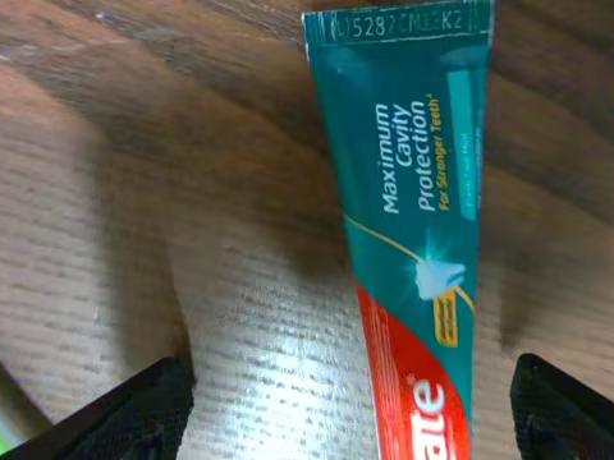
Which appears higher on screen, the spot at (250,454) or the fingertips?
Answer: The fingertips are higher in the shot.
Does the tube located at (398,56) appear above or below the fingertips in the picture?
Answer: The tube located at (398,56) appears above the fingertips in the picture.
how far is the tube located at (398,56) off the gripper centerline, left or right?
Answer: Around 11 millimetres to the right.
